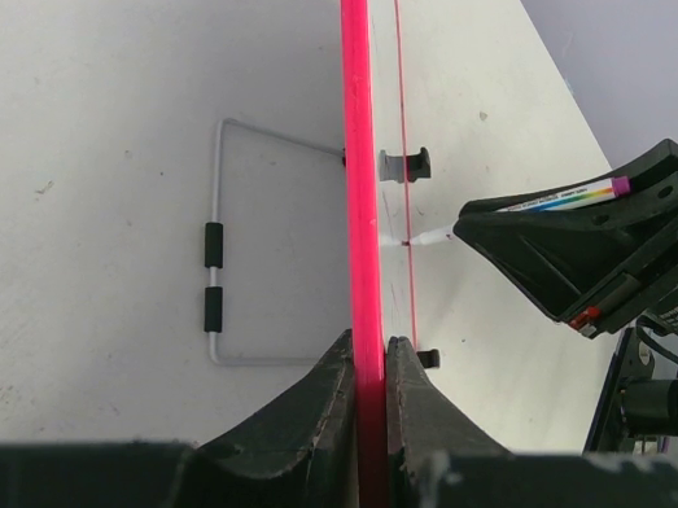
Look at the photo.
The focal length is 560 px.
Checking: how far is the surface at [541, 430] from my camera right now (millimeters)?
508
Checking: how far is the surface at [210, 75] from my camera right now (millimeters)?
360
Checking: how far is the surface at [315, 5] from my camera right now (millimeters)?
427
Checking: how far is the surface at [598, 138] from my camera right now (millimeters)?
723
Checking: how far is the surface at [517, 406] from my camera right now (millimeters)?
494
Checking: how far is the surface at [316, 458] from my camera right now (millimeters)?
69
